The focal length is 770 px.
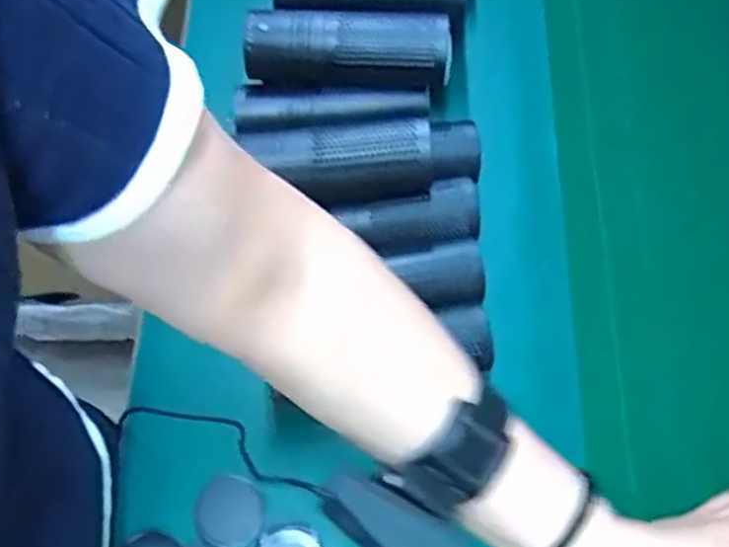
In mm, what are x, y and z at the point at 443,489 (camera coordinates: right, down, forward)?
(37, 101, 358)

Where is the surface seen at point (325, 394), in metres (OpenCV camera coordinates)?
(-0.019, 0.057, 0.357)

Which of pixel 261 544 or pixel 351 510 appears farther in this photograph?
pixel 261 544

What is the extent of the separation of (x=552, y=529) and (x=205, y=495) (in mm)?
277

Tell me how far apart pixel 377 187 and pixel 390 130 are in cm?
4.7

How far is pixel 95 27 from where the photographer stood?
234mm

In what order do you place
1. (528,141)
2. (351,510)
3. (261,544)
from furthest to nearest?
(528,141), (261,544), (351,510)

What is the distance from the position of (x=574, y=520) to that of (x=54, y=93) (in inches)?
11.30

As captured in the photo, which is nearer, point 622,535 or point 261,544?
point 622,535

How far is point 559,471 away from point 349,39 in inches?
15.63

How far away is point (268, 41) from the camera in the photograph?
63.5 centimetres

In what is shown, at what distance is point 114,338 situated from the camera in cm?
120.1

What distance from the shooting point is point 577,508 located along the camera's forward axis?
0.362 metres

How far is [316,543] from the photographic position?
1.746ft

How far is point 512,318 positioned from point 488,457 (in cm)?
61.3

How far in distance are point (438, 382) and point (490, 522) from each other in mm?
74

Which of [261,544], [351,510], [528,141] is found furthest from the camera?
[528,141]

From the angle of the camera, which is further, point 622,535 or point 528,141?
point 528,141

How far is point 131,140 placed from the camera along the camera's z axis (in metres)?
0.252

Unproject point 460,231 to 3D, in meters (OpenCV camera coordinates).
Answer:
(0.075, -0.032, 0.617)

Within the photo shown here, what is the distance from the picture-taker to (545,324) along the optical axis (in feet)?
3.064

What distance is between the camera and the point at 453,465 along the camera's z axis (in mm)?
353

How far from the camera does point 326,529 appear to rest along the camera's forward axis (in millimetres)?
536
